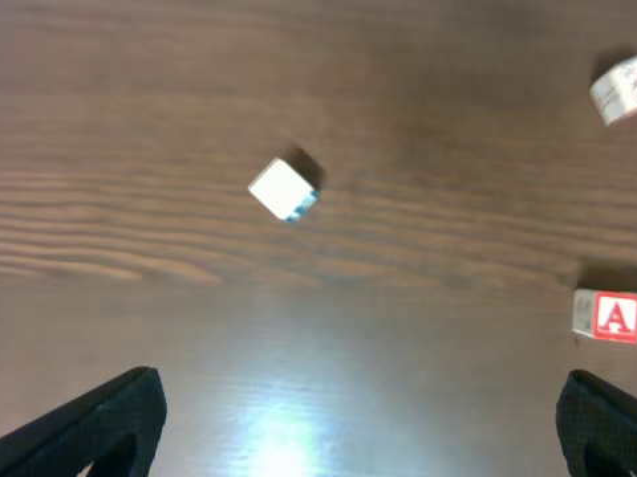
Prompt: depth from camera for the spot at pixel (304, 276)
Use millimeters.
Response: approx. 317 mm

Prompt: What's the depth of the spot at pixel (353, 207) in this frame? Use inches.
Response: approx. 12.4 in

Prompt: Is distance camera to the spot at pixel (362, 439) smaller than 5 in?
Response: no

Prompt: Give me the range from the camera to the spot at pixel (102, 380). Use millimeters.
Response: approx. 334 mm

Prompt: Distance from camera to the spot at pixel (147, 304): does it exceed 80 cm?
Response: no

